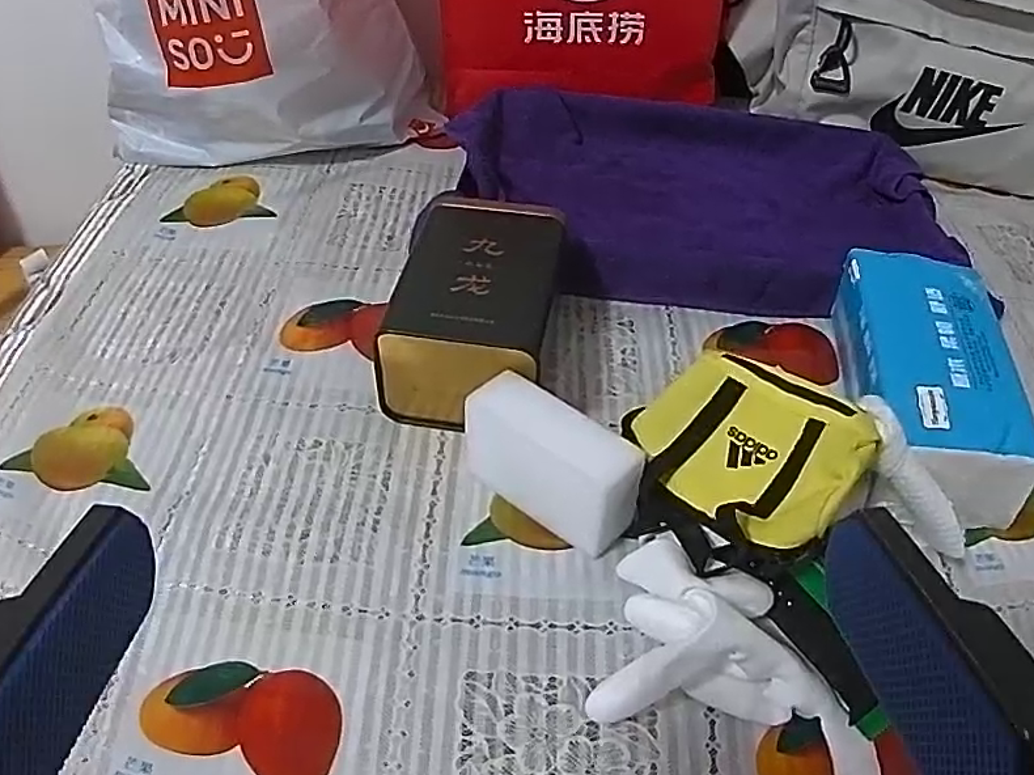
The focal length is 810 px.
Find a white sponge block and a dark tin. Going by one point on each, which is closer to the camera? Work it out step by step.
White sponge block: pixel (556, 460), depth: about 33.5 cm
Dark tin: pixel (467, 310), depth: about 38.7 cm
Comparison: 33.5 < 38.7
Answer: white sponge block
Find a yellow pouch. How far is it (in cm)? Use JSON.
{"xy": [755, 456], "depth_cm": 33.3}
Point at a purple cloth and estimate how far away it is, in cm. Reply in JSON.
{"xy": [700, 195], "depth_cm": 58.2}
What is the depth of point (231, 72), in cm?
54.6
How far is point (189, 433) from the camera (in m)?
0.402
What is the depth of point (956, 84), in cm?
56.9
